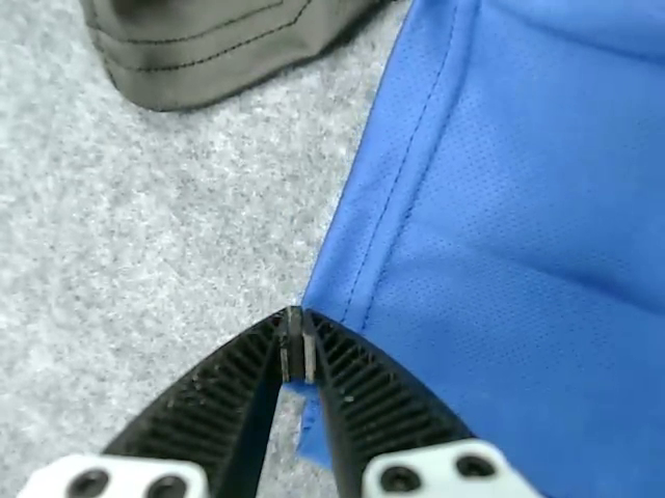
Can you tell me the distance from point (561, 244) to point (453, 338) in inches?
1.48

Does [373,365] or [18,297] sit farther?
[18,297]

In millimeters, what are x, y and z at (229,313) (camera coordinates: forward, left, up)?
(135, 26, -20)

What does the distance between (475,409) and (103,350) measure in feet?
0.348

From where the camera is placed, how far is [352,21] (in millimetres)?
127

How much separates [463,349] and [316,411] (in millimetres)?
44

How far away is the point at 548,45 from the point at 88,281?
5.59 inches

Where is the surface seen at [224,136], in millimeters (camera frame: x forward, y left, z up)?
(132, 26, 30)

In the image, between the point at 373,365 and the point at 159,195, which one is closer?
the point at 373,365

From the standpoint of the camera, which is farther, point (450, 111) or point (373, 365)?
point (450, 111)

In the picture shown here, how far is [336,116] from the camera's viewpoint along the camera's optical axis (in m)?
0.130

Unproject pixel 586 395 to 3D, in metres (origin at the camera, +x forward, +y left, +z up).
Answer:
(0.126, -0.071, -0.041)

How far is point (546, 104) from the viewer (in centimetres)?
12.5

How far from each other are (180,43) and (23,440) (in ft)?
0.408

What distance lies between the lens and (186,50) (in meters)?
0.127

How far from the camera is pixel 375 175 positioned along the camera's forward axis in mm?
126

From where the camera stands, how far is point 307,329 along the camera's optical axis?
0.380ft

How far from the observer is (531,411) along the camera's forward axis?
0.418 feet

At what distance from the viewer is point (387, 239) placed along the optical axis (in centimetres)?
12.5

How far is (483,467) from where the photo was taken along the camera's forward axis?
0.244 ft

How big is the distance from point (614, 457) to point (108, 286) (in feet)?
0.484
